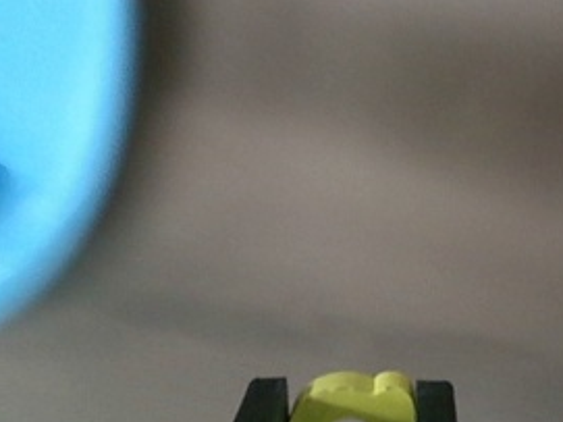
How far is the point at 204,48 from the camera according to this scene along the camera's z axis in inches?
7.28

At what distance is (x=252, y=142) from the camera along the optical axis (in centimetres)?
18.9

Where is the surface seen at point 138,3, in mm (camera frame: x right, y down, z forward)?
(-33, -48, 186)

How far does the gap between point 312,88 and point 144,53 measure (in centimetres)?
4.1

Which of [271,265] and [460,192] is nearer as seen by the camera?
[460,192]

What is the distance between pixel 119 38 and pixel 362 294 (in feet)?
0.26

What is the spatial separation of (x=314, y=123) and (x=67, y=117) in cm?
5.6

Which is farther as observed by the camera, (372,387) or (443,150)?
(443,150)

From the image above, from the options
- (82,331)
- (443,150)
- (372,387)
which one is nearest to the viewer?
(372,387)

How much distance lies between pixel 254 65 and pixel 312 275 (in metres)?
0.05

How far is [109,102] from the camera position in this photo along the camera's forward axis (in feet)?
0.57

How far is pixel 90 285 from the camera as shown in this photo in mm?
222

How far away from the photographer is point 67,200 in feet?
0.61

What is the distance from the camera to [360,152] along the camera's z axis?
7.12 inches

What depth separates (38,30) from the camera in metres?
0.19

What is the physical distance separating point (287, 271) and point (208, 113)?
0.04 meters

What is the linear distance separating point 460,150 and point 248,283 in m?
0.06

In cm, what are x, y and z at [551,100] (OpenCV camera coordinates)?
(5.6, -2.3, 16.1)

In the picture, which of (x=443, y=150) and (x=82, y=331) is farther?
(x=82, y=331)

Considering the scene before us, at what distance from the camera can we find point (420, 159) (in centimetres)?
17.6

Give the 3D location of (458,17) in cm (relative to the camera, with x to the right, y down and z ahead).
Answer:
(3.7, -4.0, 16.2)

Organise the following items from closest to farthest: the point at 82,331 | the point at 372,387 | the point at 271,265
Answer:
the point at 372,387, the point at 271,265, the point at 82,331

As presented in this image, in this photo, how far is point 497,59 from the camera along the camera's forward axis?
16.2 centimetres
